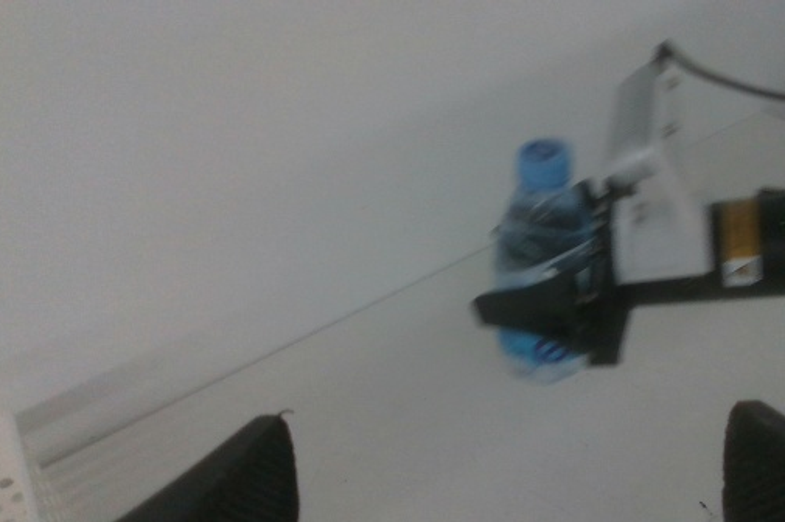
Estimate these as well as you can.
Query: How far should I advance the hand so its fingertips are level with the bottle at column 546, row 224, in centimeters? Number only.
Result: 29.4
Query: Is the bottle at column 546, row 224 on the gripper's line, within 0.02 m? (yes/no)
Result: No
